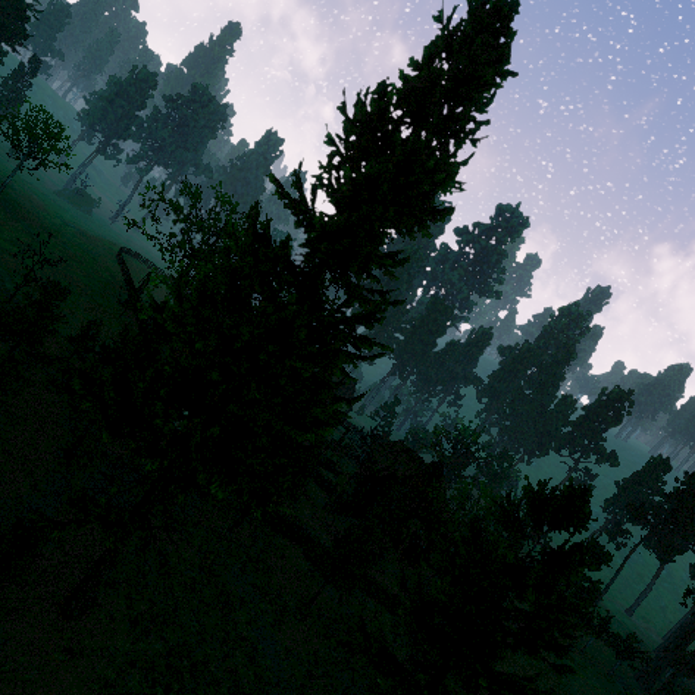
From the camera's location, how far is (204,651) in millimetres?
18489

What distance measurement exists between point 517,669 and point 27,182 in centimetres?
9215

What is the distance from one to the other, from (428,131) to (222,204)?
3731 cm

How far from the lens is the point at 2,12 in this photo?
231ft

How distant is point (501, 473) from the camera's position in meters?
74.1

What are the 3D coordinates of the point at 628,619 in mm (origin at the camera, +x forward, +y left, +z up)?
(71969, -44003, -42777)

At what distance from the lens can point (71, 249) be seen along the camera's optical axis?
5615cm

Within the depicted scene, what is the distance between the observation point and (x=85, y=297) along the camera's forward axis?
45.0 meters

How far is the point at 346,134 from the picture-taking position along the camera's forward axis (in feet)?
52.0

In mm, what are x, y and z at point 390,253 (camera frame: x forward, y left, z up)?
(14270, -1258, 2791)

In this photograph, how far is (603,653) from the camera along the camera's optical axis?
5366 cm

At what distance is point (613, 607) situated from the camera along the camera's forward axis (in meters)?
72.8

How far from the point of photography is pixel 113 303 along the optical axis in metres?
48.9

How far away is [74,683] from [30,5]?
94.5 metres

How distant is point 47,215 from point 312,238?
70.1m

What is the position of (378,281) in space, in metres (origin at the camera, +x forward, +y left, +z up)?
(13.92, -0.89, 1.91)

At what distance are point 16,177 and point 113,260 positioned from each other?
2373cm
